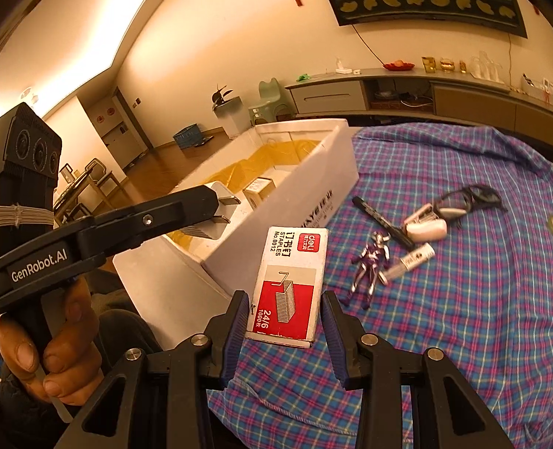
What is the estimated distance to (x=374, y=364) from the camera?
58 millimetres

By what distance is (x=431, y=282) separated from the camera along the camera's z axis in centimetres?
22.1

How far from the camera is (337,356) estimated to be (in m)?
0.073

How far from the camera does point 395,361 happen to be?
0.057m

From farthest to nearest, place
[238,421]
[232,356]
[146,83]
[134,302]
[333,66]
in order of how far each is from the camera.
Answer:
[146,83] > [333,66] > [134,302] > [238,421] > [232,356]

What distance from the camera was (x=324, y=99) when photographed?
161.6 cm

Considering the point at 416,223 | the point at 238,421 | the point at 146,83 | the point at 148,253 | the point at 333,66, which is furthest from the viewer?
the point at 146,83

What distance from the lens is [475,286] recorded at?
186 millimetres

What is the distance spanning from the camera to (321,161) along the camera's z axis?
0.991 feet

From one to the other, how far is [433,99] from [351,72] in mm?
663

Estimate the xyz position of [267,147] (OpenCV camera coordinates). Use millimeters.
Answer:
(-22, -179, 510)

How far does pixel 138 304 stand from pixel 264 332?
422 millimetres

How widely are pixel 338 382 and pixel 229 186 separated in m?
0.417

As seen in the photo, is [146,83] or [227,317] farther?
[146,83]

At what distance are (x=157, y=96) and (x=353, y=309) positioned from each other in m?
4.492

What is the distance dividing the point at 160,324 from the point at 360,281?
335 millimetres

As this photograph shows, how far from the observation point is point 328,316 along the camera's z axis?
0.311 feet

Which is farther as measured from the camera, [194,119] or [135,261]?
[194,119]

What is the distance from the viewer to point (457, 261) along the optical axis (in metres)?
0.221

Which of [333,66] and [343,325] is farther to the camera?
[333,66]

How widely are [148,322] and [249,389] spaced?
0.256 m

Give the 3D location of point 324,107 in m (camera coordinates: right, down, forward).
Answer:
(0.380, -0.965, 1.675)

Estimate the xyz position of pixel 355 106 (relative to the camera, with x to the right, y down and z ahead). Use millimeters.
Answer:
(586, -903, 1493)
